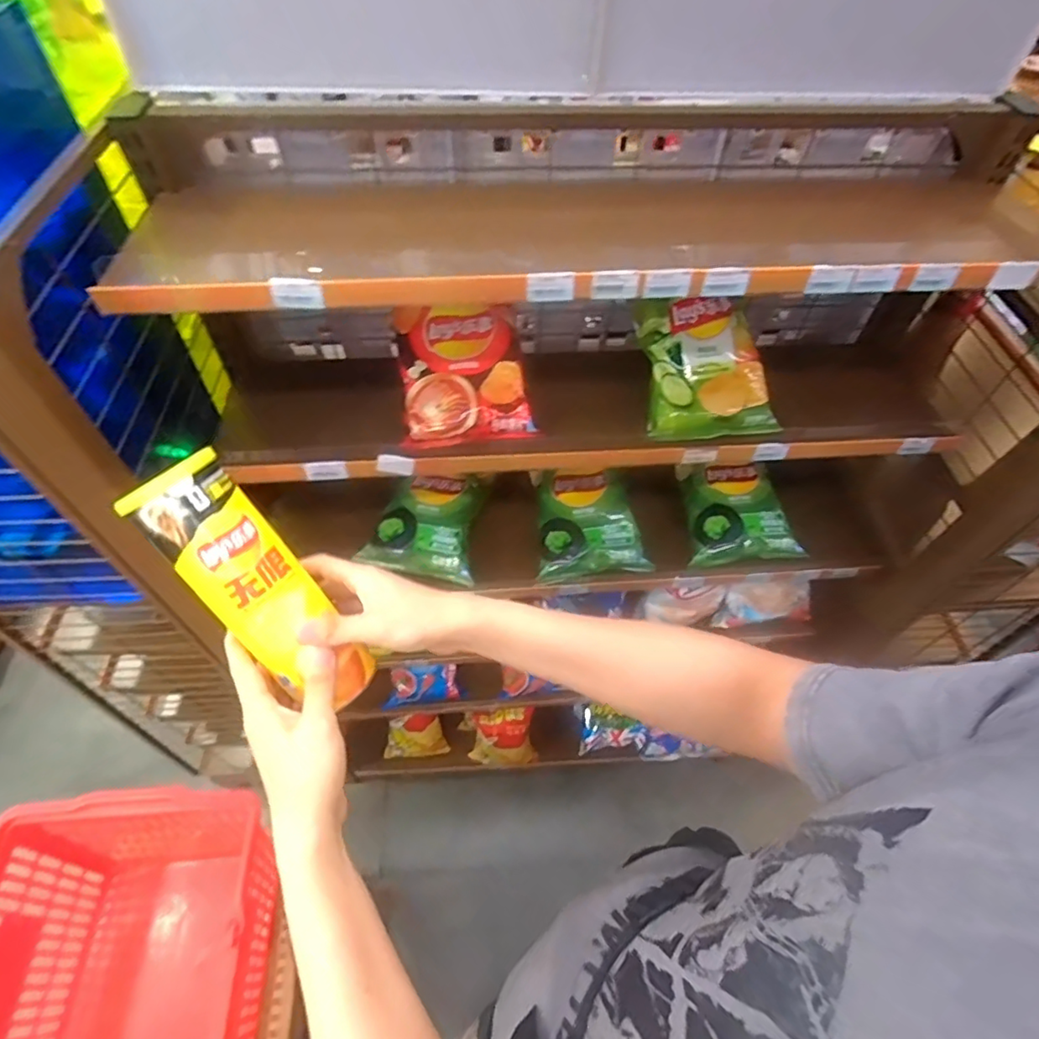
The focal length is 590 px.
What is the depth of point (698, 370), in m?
0.70
